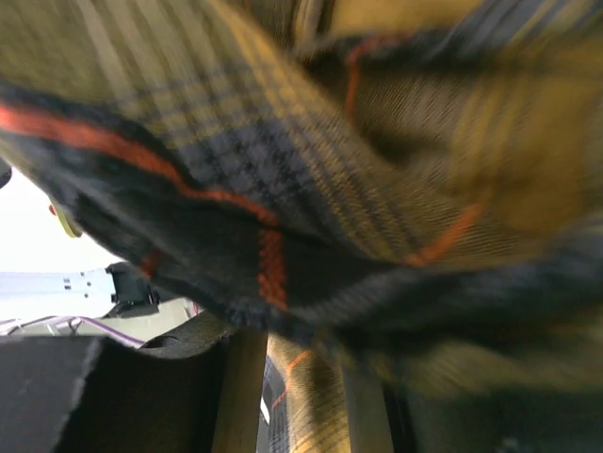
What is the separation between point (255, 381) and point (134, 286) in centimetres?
57.3

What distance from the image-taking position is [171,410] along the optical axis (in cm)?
5.0

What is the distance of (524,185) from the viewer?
0.078 meters

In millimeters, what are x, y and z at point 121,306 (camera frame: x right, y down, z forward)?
(-284, 128, 580)

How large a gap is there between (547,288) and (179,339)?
7.1 cm

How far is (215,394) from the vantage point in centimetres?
6.1

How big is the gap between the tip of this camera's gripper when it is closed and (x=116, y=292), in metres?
0.527

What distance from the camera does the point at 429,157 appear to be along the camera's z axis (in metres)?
0.086

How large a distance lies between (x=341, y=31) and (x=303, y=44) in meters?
0.011

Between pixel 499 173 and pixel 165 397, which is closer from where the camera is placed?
pixel 165 397

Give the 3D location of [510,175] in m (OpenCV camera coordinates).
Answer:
(0.045, -0.011, 0.079)

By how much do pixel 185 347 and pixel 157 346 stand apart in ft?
0.072

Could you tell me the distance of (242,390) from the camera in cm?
8.4

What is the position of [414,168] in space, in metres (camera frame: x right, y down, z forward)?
(0.026, -0.013, 0.087)

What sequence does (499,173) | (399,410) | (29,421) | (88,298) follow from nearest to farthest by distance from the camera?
(29,421) < (399,410) < (499,173) < (88,298)

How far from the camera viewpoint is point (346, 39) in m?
0.096

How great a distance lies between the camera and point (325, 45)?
0.325 ft

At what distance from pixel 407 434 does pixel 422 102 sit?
70 mm

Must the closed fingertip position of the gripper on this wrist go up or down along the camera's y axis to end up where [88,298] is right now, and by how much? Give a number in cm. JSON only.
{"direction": "down", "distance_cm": 9.3}

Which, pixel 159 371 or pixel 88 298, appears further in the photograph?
pixel 88 298

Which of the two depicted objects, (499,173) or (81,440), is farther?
(499,173)

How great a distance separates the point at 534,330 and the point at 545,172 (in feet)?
0.106

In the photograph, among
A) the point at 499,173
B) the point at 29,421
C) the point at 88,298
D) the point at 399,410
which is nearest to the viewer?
the point at 29,421

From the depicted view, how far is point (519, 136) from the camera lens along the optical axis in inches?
3.05

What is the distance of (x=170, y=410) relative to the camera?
0.050m

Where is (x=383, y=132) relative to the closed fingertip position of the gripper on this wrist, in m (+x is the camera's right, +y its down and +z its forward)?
(0.021, -0.039, -0.058)

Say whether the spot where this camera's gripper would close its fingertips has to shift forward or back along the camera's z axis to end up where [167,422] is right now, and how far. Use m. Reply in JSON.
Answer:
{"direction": "back", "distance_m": 0.100}
